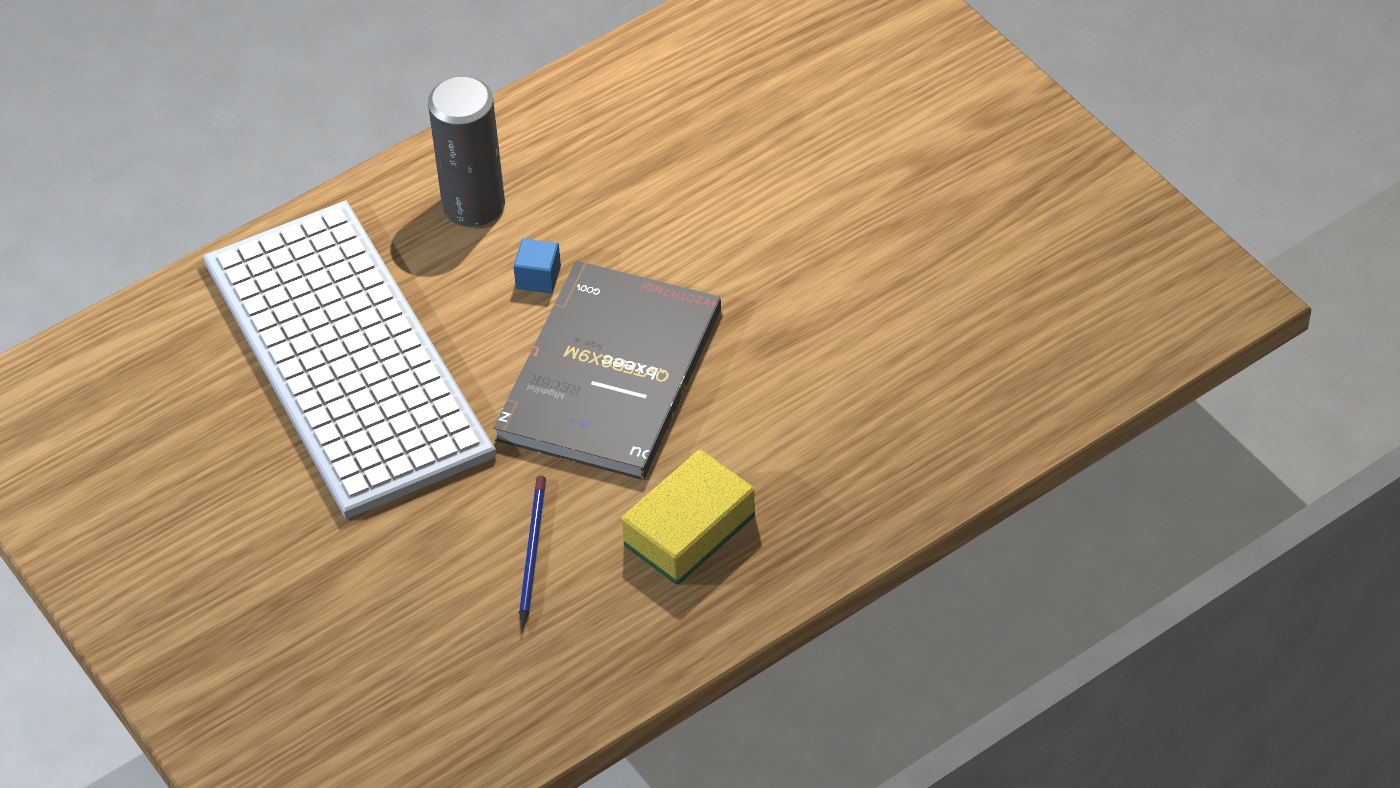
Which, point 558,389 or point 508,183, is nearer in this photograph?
point 558,389

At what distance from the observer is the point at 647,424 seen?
2.508m

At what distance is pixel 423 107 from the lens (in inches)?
146.49

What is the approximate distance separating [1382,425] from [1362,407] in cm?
3.1

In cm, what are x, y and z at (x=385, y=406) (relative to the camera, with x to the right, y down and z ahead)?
(-25.1, 1.0, 252.7)

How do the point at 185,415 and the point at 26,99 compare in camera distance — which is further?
the point at 26,99

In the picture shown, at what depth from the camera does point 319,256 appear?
2632 mm

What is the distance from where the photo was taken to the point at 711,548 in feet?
8.005

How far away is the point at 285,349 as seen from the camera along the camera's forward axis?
2567mm

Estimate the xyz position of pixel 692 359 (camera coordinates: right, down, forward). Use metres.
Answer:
(-0.006, -0.028, 2.550)

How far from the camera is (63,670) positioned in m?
3.240

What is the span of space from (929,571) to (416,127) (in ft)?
2.824

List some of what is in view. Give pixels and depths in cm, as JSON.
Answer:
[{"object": "pen", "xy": [532, 550], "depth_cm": 244.6}, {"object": "sponge", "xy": [688, 516], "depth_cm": 242.6}]

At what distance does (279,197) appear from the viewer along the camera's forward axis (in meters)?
3.638

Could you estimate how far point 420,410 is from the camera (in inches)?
99.35

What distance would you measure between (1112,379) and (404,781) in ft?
2.163

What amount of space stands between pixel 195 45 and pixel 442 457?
1439 millimetres

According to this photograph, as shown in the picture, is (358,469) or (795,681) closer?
(358,469)
